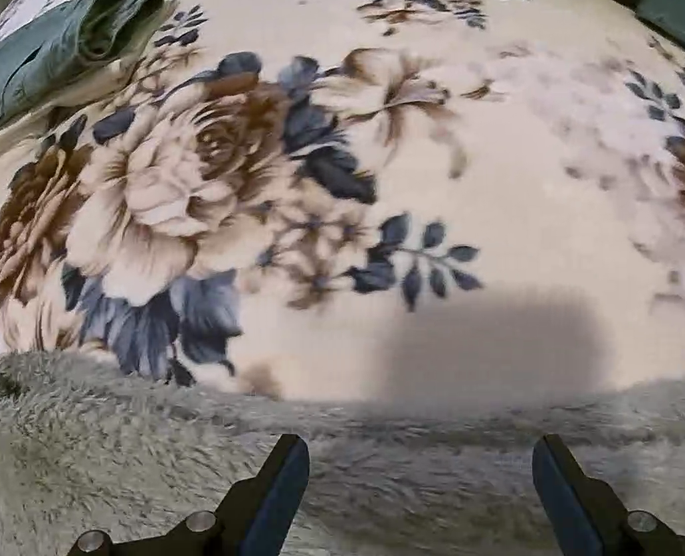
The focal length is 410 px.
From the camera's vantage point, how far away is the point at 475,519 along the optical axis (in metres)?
0.144

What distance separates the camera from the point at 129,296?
0.238 metres

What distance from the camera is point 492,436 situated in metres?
0.161

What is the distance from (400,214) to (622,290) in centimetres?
14.7

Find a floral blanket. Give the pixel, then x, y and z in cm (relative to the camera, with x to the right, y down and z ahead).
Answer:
[282,200], at (-3.8, -4.8, 24.9)

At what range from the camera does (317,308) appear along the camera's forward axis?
22.3 cm

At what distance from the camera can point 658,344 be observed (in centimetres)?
19.4

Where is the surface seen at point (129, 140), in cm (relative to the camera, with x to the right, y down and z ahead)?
(-17.7, -11.7, 29.2)

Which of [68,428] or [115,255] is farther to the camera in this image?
[115,255]

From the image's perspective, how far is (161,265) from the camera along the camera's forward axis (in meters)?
0.243

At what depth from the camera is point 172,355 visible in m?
0.221

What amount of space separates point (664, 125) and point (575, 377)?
0.261 meters

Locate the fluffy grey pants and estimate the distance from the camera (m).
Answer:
[415,519], 0.148 m

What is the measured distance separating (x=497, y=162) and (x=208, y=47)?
0.280m

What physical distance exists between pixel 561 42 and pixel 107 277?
42.2 centimetres

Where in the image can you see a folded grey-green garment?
[50,60]

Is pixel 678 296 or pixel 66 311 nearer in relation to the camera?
pixel 678 296

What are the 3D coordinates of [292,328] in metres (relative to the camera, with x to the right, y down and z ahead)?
(-0.028, 0.027, 0.220)

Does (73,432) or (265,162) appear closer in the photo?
(73,432)

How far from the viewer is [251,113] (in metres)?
0.284
